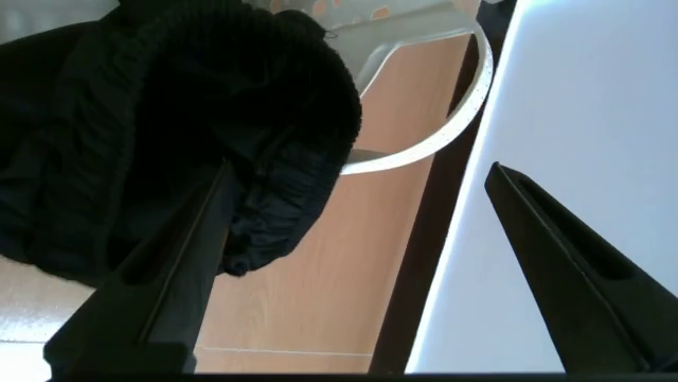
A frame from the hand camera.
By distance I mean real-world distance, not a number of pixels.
Operator: For the log: distance between the spot at (496, 345) and the spot at (447, 312)?
Robot: 106 millimeters.
Operator: Depth estimate for the spot at (618, 55), please.
Robot: 515 millimeters.
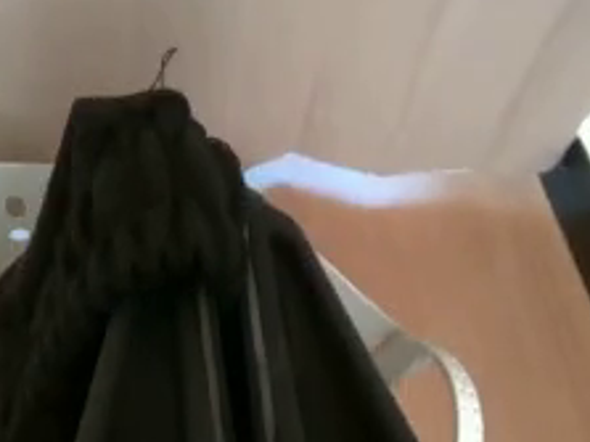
Operator: For the log: distance between the spot at (466, 30) and the spot at (498, 255)?
Robot: 285 millimeters.
Operator: Depth estimate for the spot at (334, 62), please.
Robot: 846 millimeters.
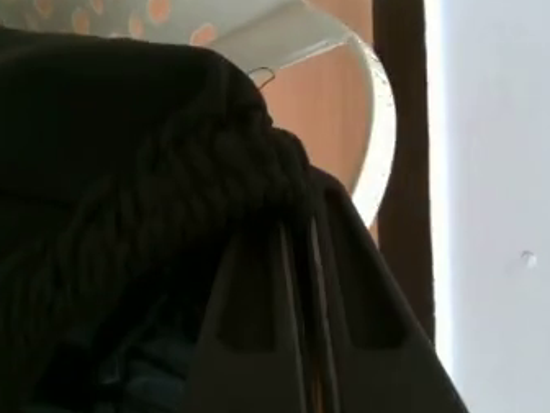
Operator: For the log: distance between the spot at (360, 15) and the spot at (460, 226)?
Robot: 341 millimeters.
Operator: Depth estimate for the spot at (486, 331), please.
Robot: 584 millimeters.
